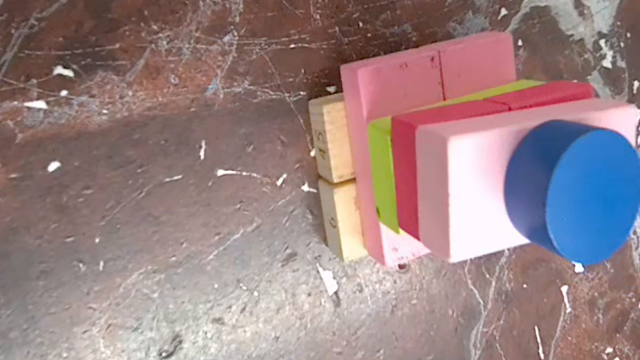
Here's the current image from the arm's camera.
Question: Reading the photo left to right like a line of English text, do you come to the blue disc after or before the photo's centre?
Answer: after

Question: Should a planner that only sees the right half of the picture be able to grasp the blue disc?
Answer: yes

Question: If this image loads line by line from the bottom up, which of the pink bar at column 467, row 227 or the blue disc appears on screen first?
Answer: the pink bar

Question: If the robot turns its camera a little to the left, does the pink bar move toward the middle of the view?
Answer: no

